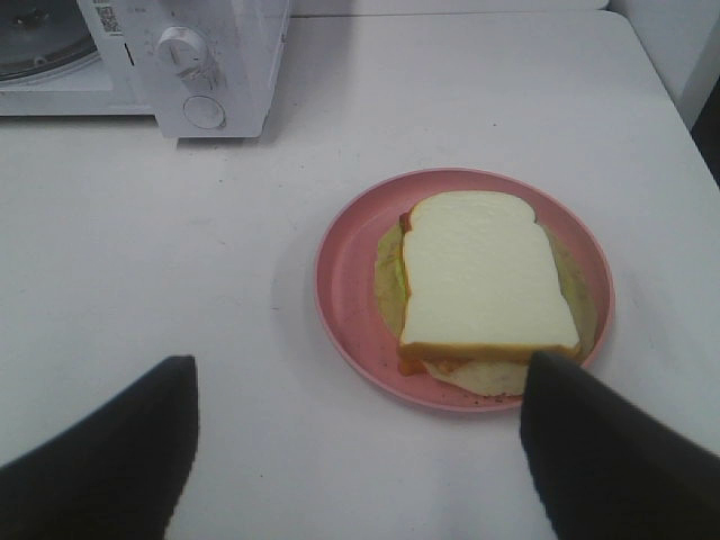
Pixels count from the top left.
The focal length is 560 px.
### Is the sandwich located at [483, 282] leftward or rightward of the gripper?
Looks like right.

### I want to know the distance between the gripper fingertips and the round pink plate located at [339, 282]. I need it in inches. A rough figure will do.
approx 12 in

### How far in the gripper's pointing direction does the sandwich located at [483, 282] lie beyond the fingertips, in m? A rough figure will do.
0.23 m along the approach axis.

